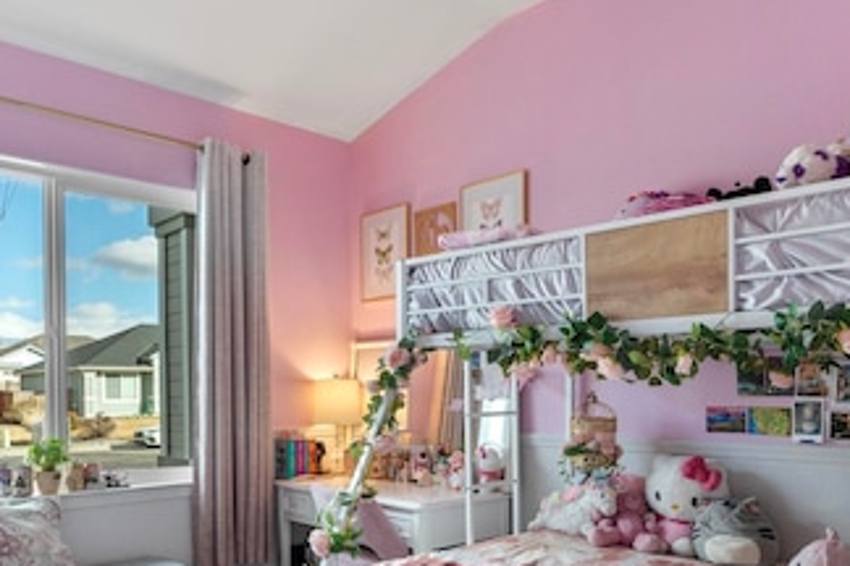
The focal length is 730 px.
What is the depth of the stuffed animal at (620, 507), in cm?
301.2
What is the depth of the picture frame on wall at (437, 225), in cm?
417.2
